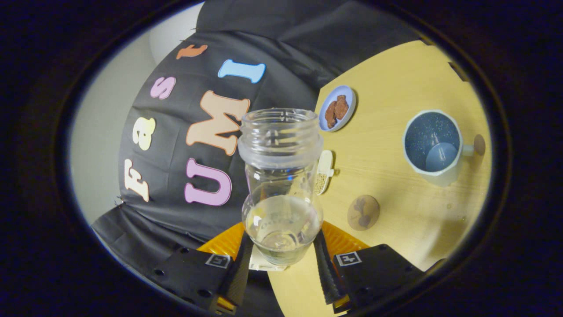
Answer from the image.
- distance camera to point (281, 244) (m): 0.093
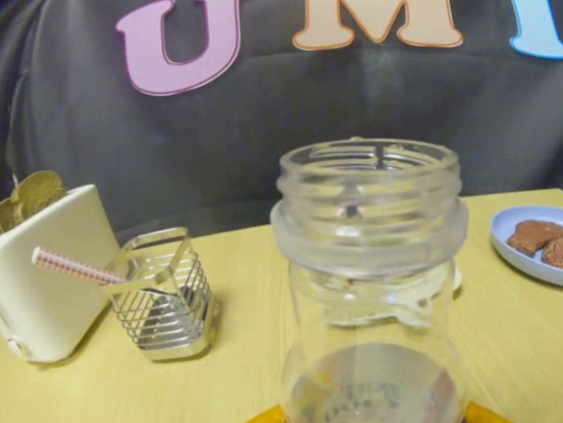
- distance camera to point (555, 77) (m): 0.526
